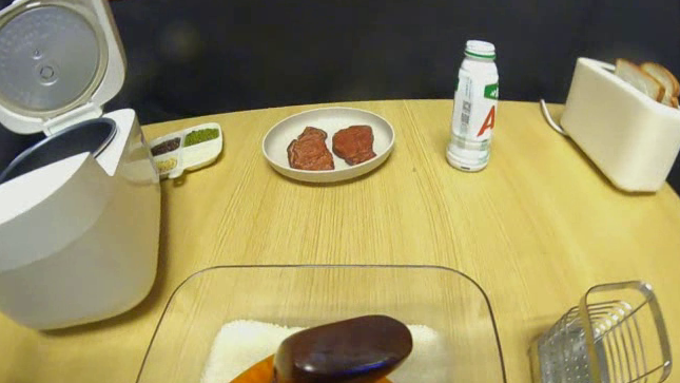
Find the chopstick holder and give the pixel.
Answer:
(602,349)

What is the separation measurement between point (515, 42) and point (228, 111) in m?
0.694

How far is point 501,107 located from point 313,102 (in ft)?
1.367

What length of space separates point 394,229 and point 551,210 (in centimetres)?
21.2

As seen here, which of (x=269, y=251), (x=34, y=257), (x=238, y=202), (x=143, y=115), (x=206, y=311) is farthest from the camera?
(x=143, y=115)

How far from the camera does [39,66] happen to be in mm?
291

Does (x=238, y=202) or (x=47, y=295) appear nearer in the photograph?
(x=47, y=295)

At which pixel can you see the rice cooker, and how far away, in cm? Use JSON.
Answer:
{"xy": [49, 228], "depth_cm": 19.1}

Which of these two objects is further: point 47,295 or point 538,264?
point 538,264

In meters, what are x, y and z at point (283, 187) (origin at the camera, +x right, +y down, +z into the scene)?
(-0.078, -0.007, 0.463)

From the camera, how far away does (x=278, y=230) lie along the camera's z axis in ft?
1.287

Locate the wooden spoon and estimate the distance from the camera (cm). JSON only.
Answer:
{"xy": [344, 349], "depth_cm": 7.5}

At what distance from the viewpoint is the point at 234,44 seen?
2.141ft

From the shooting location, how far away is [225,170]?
1.695 ft

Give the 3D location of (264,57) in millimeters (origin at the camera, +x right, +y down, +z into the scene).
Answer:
(-158, -335, 675)

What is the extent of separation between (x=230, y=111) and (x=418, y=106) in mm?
444

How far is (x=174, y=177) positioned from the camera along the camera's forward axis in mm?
514

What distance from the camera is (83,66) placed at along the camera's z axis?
0.329 metres

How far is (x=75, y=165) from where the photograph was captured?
0.212 metres

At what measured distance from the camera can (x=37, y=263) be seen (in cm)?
19.0
